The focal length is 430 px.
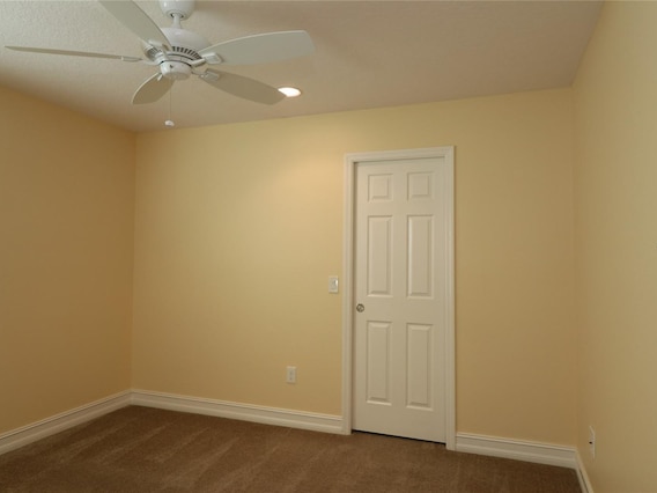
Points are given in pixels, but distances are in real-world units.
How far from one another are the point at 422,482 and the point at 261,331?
64.8 inches

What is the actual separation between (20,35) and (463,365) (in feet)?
10.7

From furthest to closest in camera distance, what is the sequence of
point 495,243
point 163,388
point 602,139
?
point 163,388 > point 495,243 > point 602,139

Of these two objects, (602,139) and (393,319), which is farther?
(393,319)

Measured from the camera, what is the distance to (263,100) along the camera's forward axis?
224cm

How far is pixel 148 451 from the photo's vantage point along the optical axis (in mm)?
2935

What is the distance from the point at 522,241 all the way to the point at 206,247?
8.29 ft

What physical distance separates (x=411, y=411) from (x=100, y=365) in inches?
103

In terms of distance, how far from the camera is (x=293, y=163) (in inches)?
138

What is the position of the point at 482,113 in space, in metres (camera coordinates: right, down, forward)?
(1.09, -0.93, 3.03)

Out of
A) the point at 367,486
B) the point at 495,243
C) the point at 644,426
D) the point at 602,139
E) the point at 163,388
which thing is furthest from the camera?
the point at 163,388

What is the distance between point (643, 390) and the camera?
144 cm

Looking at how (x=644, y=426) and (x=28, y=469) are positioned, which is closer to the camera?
(x=644, y=426)

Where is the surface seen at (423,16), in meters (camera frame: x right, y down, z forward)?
(0.45, -1.07, 2.01)

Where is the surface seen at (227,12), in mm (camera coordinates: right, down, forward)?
(-461, -1067, 1962)

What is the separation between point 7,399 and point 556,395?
12.1ft

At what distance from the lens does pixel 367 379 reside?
10.8 ft

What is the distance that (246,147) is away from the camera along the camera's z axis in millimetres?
3656

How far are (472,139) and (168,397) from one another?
10.8ft

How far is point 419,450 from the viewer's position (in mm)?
2965

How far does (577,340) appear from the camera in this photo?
2.71m

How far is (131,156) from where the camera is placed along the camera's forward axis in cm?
398

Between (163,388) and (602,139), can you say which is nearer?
(602,139)
